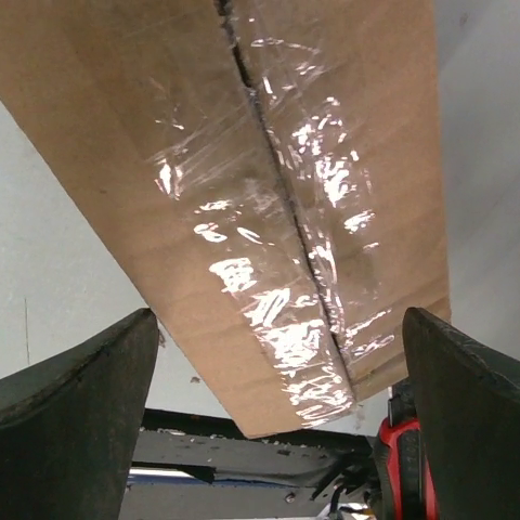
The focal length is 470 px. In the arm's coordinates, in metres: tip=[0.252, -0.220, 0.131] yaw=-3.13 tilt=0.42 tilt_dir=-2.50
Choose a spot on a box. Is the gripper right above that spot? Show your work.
Box: pixel (278, 275)
Going straight down, the gripper lands at: (273, 304)
Offset right in the picture ≈ 0.002 m
Offset up in the picture ≈ 0.012 m
Picture right, in the arm's axes = (cos(yaw), sin(yaw)) = (cos(-3.13), sin(-3.13)) = (-1.000, -0.012)
Picture up, in the arm's axes = (-sin(yaw), cos(yaw)) = (0.012, -1.000)
Move = offset right * picture right + offset up * picture up = 0.002 * (-1.000, -0.012) + 0.012 * (0.012, -1.000) = (-0.002, -0.012) m
Goal = tip + move = (0.252, -0.220) + (-0.002, -0.012) = (0.250, -0.232) m
Length of the move = sqrt((-0.002)^2 + (-0.012)^2) = 0.012 m
Lined up (within 0.02 m)? 0.012 < 0.02, so yes
